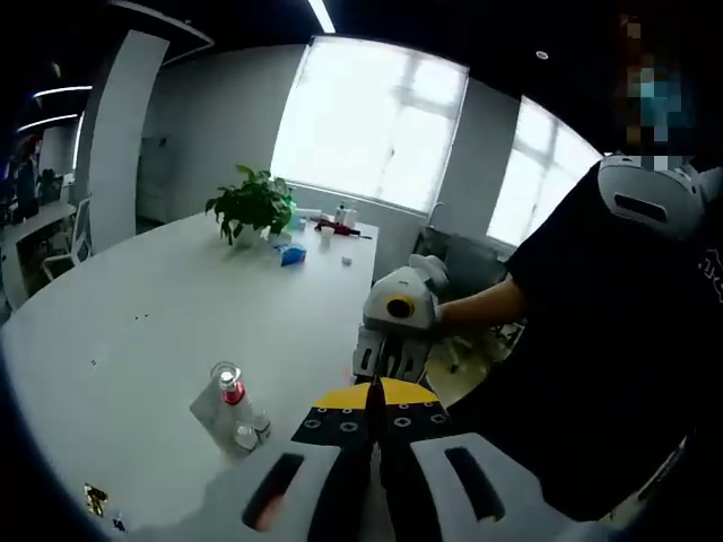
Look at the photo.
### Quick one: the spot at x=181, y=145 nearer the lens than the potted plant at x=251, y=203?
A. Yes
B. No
B

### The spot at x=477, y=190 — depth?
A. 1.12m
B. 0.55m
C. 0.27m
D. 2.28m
D

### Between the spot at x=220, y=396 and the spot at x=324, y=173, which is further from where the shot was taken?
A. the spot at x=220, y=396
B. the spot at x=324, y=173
B

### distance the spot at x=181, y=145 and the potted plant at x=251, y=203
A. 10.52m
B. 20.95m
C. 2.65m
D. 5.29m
C

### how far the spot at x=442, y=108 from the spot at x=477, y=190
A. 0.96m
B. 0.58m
A

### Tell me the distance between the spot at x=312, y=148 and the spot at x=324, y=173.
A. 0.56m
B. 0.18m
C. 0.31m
C

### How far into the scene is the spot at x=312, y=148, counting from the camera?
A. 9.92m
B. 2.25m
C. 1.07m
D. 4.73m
B

